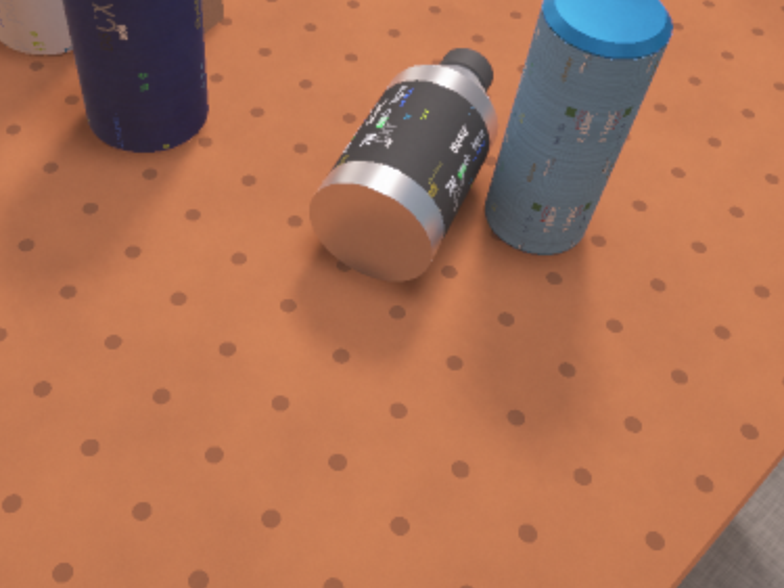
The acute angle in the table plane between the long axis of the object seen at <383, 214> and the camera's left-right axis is 66°.
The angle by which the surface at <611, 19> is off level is 0°.
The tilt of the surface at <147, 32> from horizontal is 90°.
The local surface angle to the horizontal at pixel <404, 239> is 90°.
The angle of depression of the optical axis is 54°.
